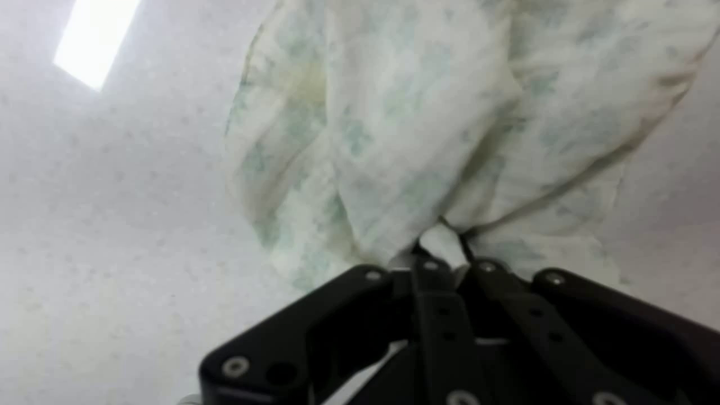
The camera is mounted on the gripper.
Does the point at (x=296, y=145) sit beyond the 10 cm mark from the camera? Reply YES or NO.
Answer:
YES
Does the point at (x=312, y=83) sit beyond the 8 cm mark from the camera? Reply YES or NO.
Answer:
YES
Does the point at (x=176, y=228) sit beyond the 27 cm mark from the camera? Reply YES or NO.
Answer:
NO
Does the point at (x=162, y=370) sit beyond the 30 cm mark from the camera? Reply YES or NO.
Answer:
NO
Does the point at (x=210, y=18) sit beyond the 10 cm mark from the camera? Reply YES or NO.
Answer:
YES
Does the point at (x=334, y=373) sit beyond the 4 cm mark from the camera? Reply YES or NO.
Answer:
YES
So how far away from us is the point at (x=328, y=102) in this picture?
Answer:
14.3 cm
